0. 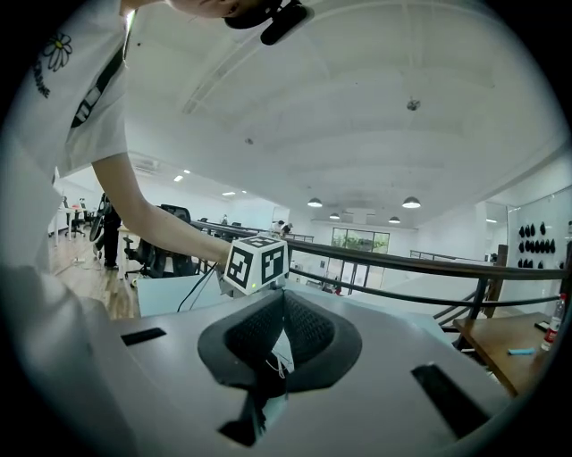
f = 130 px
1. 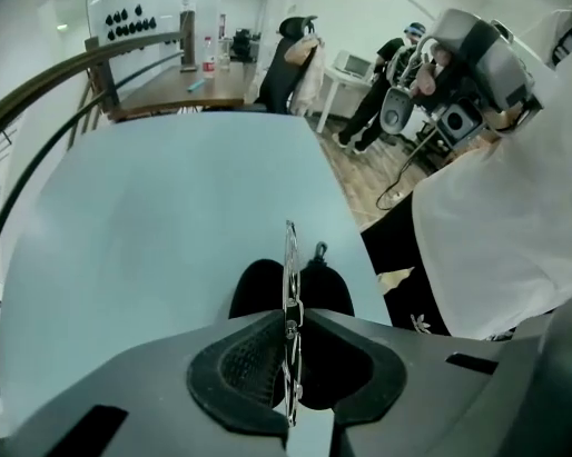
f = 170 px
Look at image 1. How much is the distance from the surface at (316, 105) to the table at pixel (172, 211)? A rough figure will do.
8 feet
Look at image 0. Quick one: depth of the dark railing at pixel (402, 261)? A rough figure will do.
2 feet
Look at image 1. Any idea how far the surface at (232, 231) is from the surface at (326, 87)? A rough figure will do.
8 feet
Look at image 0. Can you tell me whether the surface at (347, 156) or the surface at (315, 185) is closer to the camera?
the surface at (347, 156)
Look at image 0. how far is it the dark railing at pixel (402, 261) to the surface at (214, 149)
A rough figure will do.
13 feet
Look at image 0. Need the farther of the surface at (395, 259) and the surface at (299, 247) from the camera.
the surface at (299, 247)
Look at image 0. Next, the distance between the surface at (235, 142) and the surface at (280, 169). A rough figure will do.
6 feet
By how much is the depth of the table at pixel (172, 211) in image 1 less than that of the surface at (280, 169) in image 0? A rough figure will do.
14 feet
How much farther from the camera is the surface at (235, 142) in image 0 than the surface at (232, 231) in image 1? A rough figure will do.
10 feet
